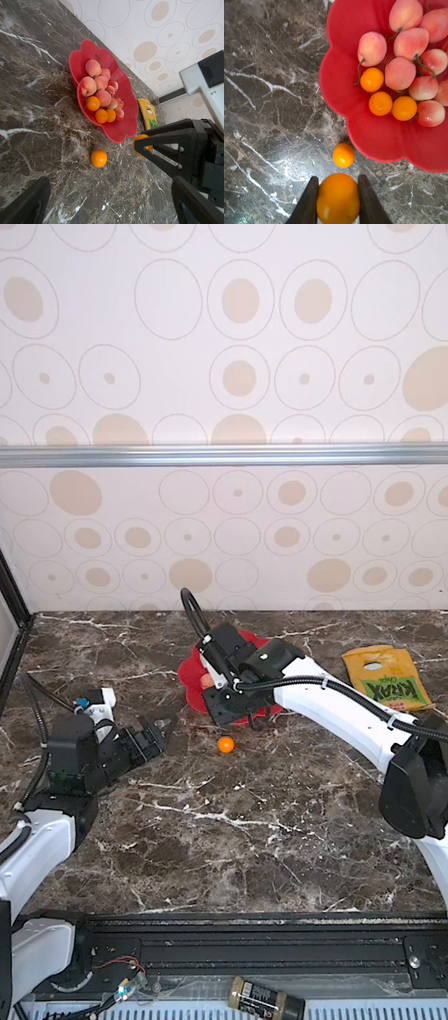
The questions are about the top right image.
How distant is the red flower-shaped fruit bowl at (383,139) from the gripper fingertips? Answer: My estimate: 4.0 in.
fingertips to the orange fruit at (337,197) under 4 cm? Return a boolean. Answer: true
